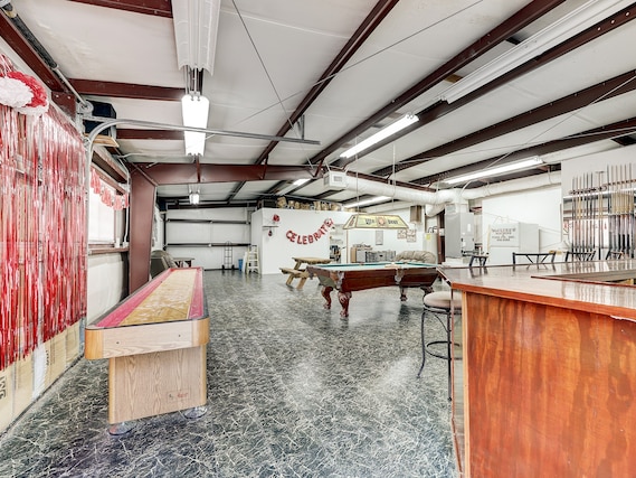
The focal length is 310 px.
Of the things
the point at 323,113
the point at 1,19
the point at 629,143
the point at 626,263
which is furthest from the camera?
the point at 629,143

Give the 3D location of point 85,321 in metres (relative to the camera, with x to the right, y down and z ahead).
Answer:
(-2.51, 0.89, 3.37)

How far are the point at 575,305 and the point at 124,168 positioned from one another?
21.1 feet

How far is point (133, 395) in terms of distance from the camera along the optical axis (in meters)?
2.11

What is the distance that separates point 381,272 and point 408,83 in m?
2.80

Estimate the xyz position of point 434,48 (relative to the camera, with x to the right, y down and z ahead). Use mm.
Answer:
(1110, -1812, 2937)

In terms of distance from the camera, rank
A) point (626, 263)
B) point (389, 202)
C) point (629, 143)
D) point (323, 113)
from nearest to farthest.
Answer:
point (626, 263) → point (323, 113) → point (629, 143) → point (389, 202)

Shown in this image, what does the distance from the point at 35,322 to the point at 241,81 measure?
2903 millimetres

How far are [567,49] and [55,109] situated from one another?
14.8 feet

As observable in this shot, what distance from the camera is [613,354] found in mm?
996

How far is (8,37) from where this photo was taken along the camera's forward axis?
7.42ft

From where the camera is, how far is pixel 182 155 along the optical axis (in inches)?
242

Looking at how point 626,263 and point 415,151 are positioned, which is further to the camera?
point 415,151

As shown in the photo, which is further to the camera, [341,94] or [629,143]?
[629,143]

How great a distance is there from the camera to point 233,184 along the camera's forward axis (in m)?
10.2

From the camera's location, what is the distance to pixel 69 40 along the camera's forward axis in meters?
2.59

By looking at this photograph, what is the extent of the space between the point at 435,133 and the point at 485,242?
523cm

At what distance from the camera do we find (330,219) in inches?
500

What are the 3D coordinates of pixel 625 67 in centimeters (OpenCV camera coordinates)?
(326, -181, 324)

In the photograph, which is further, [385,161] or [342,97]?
[385,161]

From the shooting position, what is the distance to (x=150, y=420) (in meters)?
2.18

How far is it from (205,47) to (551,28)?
2615 mm

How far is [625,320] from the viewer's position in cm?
97
